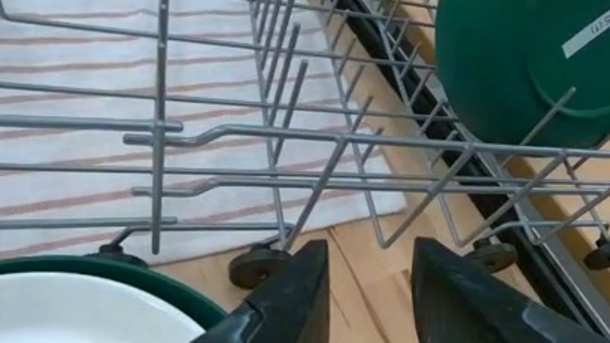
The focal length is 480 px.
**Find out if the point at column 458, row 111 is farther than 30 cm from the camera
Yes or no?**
Yes

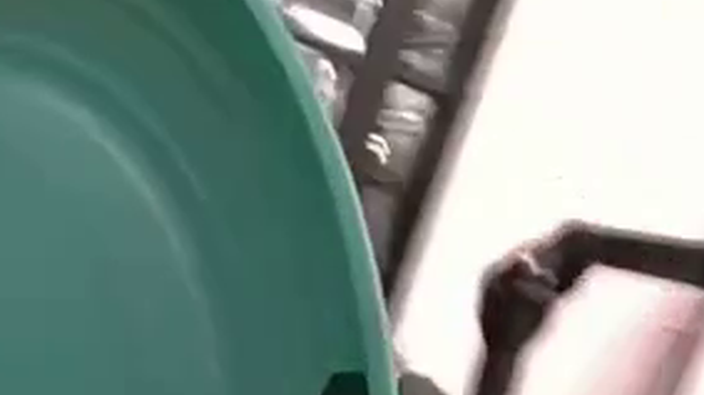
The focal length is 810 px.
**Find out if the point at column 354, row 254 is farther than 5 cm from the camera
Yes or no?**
Yes

